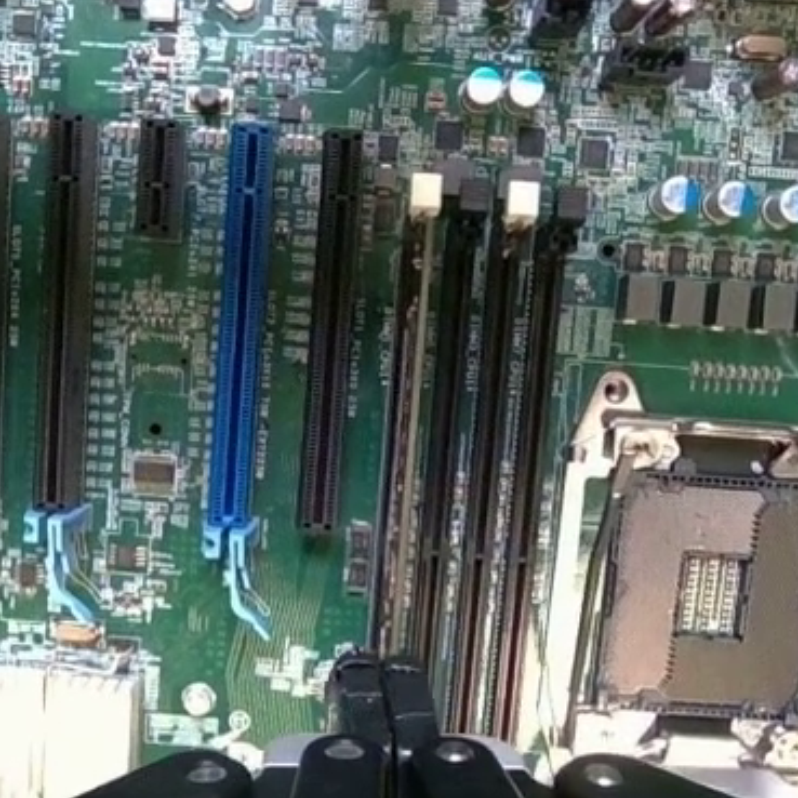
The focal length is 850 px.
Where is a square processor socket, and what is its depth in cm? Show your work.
Pixel: (708, 604)
Edge pixels: (695, 713), (726, 479)
Span in the image = sqrt((726 - 695)^2 + (713 - 479)^2) = 236 px
Physical span ≈ 5.7 cm
Depth = focal length * physical span / span in the image = 850 * 5.7 / 236 = 20.5 cm
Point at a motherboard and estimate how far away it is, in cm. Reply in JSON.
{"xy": [256, 312], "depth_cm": 19.2}
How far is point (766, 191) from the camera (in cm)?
19.3
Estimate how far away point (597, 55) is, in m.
0.191
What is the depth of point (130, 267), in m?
0.198
